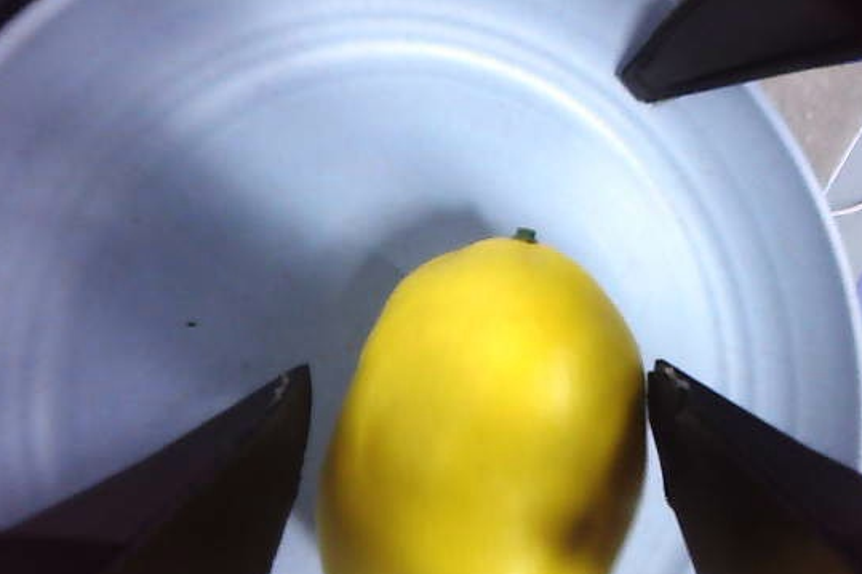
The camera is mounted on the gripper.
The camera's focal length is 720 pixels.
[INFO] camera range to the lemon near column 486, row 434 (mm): 111
